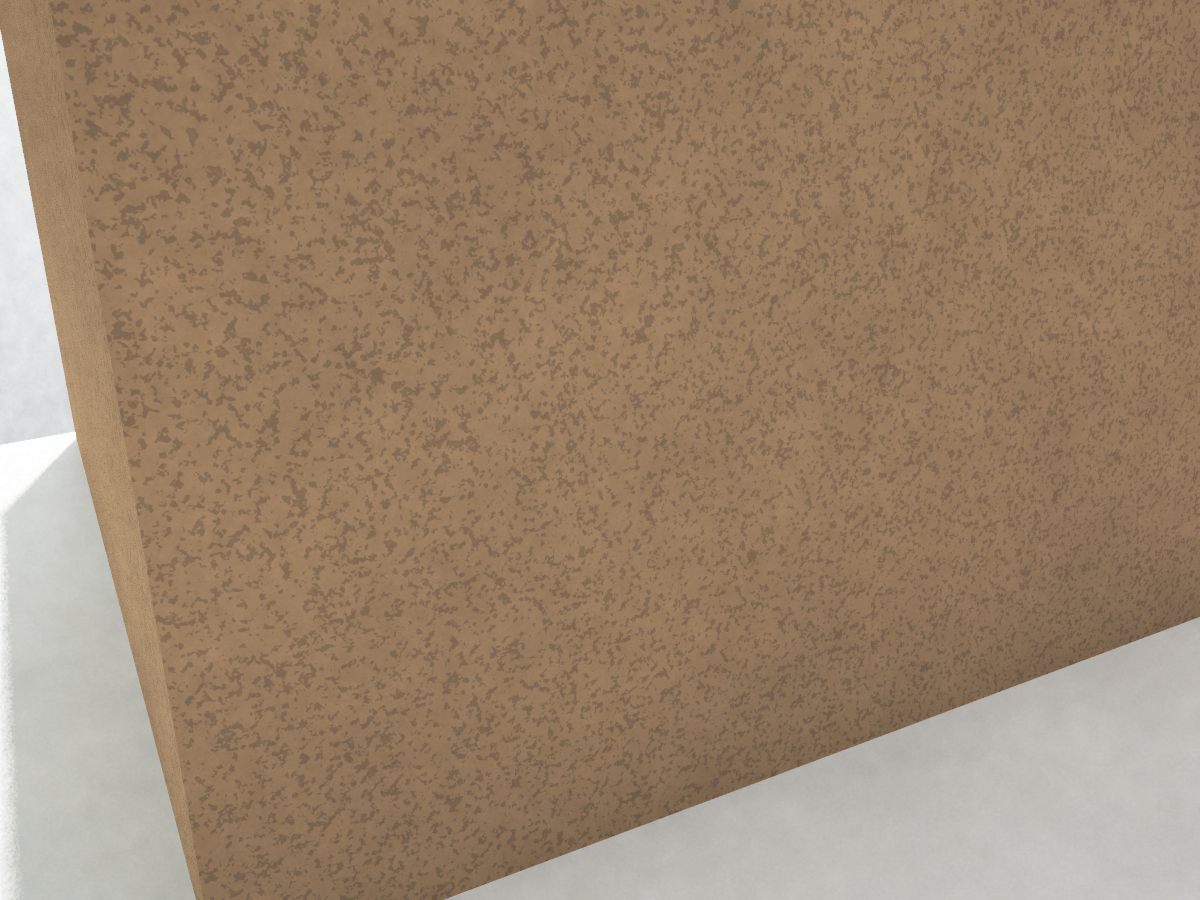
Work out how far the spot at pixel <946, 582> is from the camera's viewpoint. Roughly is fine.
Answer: about 27 cm
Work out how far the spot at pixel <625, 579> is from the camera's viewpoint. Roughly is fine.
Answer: about 22 cm
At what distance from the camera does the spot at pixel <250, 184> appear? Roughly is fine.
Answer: about 17 cm
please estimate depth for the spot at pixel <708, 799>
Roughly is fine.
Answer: about 25 cm
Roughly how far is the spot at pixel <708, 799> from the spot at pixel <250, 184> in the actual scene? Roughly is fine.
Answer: about 17 cm
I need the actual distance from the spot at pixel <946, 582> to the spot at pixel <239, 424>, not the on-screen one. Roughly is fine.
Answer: about 18 cm
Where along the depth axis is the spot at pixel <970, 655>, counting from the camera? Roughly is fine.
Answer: about 29 cm
